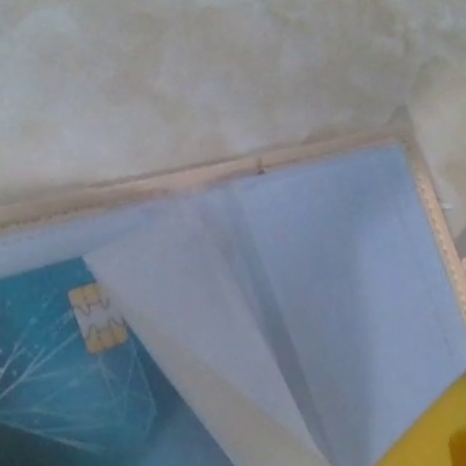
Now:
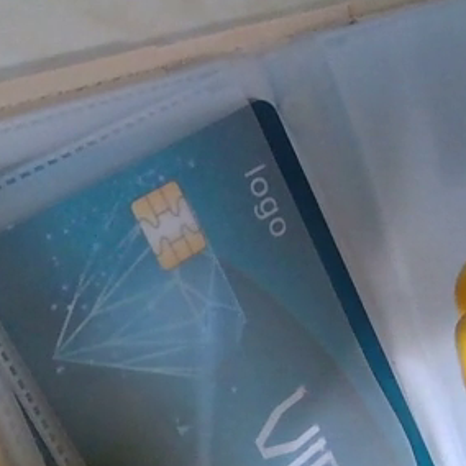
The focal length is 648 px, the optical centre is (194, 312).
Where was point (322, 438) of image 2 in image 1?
out of view
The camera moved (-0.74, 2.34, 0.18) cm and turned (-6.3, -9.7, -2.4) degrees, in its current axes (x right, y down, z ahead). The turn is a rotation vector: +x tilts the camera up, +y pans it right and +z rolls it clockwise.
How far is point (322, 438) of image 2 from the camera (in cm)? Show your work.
Match in image 1: out of view, so can't triangulate
Depth ≈ 10.7 cm
